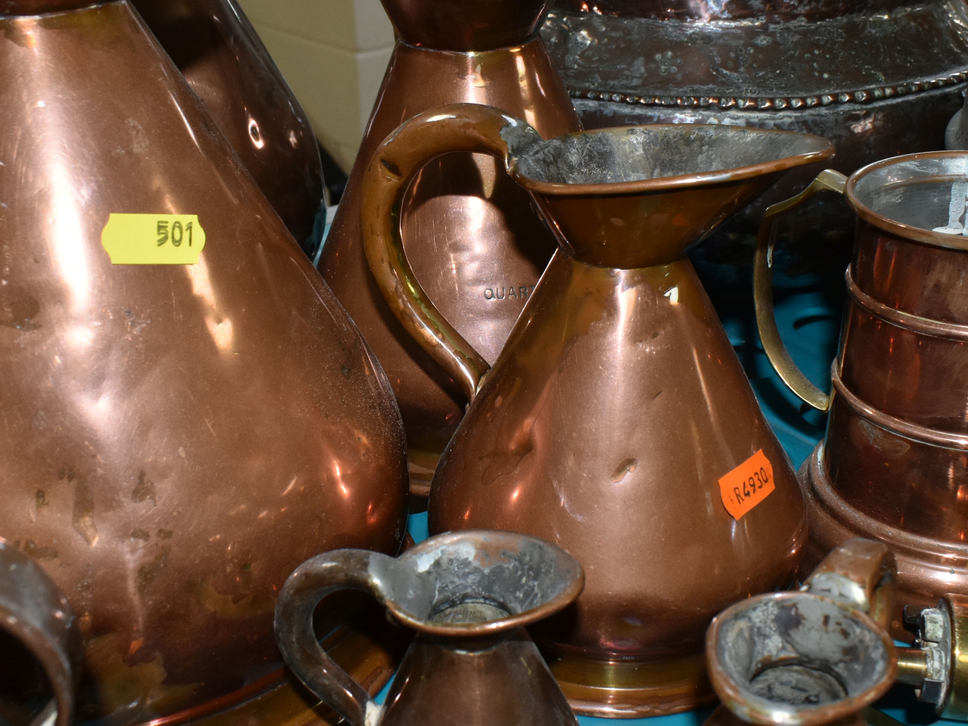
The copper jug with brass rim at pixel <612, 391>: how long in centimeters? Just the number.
16

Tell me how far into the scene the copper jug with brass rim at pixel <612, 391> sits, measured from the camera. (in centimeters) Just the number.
44

